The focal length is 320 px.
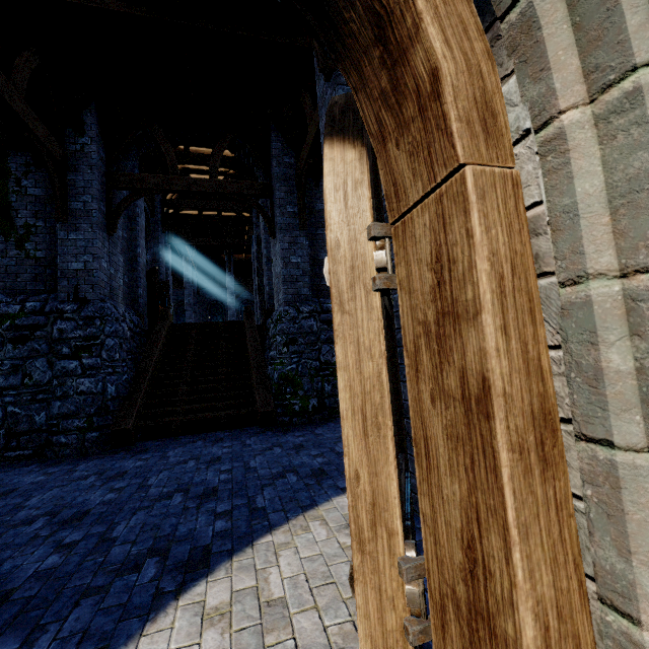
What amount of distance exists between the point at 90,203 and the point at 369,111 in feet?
30.2

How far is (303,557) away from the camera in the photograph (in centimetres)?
278

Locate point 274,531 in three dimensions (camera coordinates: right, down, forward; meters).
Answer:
(-0.50, 2.05, 3.21)

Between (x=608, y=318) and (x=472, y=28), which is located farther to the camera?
(x=472, y=28)

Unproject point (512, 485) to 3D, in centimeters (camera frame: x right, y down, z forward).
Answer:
(44, 37, 75)

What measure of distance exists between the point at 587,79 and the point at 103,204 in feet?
33.8

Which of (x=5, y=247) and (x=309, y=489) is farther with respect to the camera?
(x=5, y=247)

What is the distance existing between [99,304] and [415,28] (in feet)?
29.1

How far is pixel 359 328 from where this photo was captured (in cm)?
126

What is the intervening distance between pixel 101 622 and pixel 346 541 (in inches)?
74.0

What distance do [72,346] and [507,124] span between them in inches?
352

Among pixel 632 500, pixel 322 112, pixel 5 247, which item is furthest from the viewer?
pixel 5 247

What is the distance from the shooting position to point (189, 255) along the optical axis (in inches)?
941

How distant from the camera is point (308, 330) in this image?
877cm

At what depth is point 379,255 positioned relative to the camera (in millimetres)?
1229

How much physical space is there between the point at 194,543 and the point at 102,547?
92cm

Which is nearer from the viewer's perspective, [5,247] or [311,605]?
[311,605]

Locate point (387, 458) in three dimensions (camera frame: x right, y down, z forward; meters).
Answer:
(0.24, 0.50, 1.21)

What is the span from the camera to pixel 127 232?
11.3 meters

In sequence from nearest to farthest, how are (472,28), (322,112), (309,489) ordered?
(472,28), (309,489), (322,112)

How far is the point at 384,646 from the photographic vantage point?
1.17 m

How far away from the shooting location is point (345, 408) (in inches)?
49.5

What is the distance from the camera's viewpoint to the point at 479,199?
0.82 metres
